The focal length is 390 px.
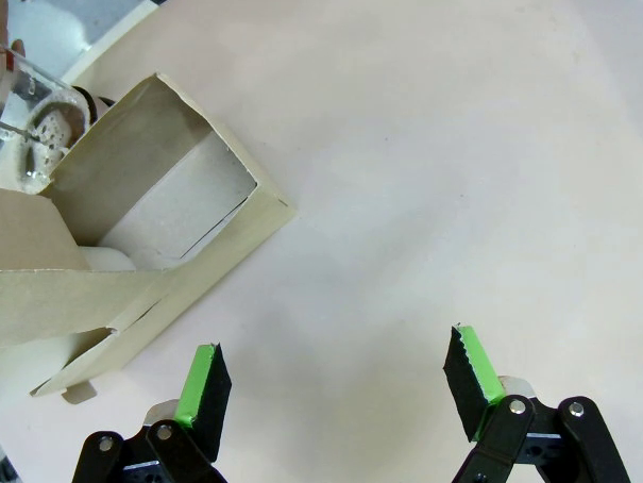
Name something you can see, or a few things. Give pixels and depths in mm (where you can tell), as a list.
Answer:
- brown cardboard carrier (178, 193): 257 mm
- glass pitcher (12, 96)

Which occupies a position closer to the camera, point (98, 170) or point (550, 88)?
point (98, 170)

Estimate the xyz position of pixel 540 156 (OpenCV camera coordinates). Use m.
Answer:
(0.147, -0.057, 0.226)

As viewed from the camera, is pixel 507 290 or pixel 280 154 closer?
pixel 507 290

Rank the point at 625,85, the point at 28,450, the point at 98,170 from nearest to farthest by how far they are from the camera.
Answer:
the point at 98,170, the point at 625,85, the point at 28,450

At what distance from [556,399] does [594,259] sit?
3.86 inches

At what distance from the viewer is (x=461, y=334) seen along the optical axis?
12.3 centimetres

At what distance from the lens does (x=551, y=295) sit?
21.8cm

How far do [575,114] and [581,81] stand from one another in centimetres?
3.2

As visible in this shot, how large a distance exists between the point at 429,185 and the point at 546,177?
0.272 ft

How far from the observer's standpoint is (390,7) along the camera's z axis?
0.813ft

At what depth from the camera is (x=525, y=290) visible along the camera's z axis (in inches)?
8.70

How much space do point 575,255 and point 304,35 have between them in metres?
0.24

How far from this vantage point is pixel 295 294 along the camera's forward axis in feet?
0.79

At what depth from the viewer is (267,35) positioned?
25.9cm

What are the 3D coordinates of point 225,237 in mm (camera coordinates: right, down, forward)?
(-47, -2, 185)

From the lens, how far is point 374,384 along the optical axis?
22.9 centimetres

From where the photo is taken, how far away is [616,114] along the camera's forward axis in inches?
8.62
